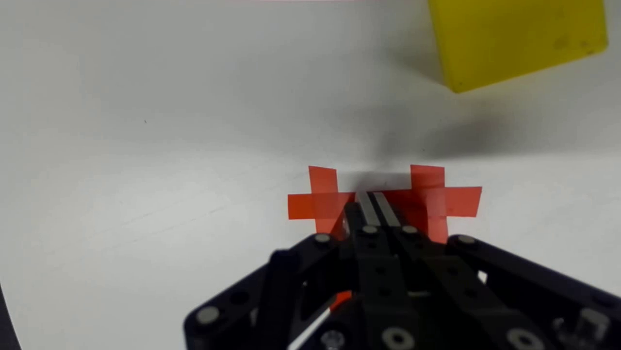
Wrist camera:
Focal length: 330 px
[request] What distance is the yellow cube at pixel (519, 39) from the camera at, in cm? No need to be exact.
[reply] Estimated at 12 cm.
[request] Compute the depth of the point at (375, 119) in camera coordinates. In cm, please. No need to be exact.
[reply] 20 cm, roughly.
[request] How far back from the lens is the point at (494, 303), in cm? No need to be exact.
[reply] Close to 8 cm.
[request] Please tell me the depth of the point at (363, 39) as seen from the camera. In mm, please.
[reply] It's about 185 mm away.
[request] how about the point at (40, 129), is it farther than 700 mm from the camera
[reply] nope
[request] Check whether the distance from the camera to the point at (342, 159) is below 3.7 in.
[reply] nope
